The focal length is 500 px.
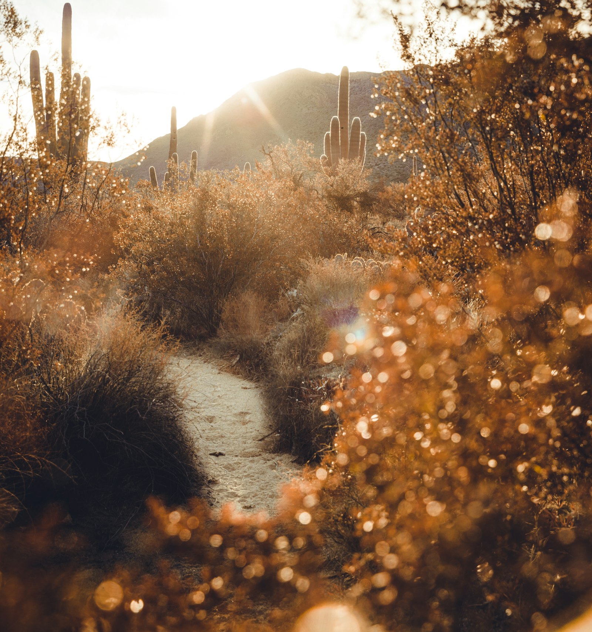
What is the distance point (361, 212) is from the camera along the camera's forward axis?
59.7ft

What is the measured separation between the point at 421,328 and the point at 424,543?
118cm

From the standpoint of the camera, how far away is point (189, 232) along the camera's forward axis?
1060 cm

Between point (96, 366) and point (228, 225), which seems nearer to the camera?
point (96, 366)

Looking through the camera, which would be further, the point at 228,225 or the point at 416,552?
the point at 228,225

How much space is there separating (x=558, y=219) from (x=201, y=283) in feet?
27.0

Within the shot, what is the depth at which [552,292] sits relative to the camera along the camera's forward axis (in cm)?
313

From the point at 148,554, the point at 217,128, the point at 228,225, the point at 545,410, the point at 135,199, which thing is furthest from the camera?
the point at 217,128

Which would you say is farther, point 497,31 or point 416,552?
point 497,31

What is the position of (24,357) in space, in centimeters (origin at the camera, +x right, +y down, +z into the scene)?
(-239, 37, 437)

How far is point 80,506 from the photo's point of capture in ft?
12.0

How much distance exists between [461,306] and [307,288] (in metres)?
5.06

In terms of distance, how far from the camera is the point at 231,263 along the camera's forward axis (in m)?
10.8

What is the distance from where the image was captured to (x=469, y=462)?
266 cm

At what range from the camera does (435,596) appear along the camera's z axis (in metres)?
2.68

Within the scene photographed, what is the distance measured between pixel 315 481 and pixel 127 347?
7.39ft

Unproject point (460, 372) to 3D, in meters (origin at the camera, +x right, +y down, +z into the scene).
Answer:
(0.92, 0.32, 2.78)

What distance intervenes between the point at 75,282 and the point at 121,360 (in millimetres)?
6396

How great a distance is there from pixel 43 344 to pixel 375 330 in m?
3.19

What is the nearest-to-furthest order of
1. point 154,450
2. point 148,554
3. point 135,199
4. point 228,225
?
point 148,554, point 154,450, point 228,225, point 135,199

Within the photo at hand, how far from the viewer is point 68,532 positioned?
3.40 m

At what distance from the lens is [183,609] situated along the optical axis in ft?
9.53

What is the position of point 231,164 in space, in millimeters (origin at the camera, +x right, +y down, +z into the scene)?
(-8225, -19239, 62750)
